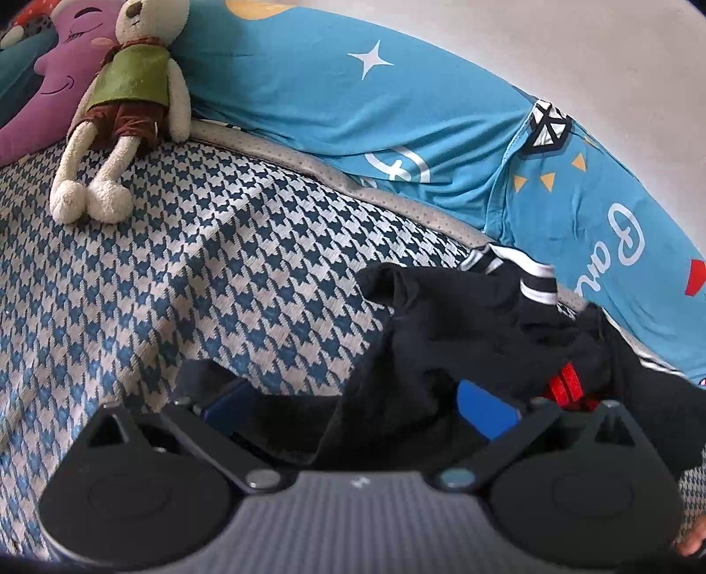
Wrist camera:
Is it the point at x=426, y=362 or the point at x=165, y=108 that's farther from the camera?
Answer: The point at x=165, y=108
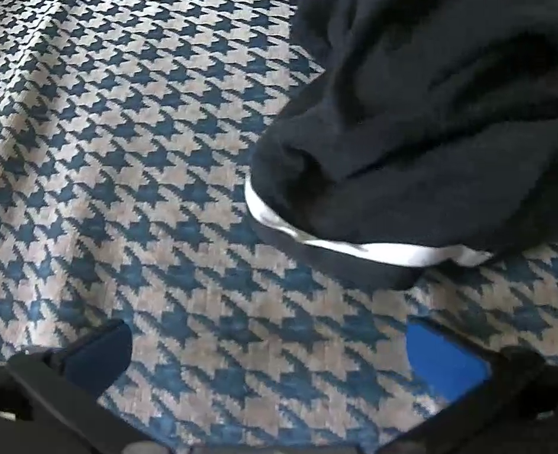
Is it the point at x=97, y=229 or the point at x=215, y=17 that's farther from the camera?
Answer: The point at x=215, y=17
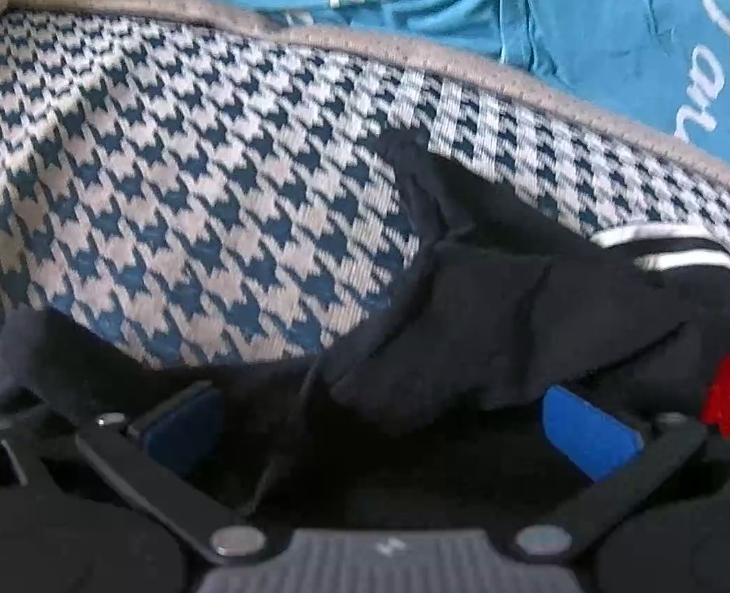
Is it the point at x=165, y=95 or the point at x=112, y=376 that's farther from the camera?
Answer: The point at x=165, y=95
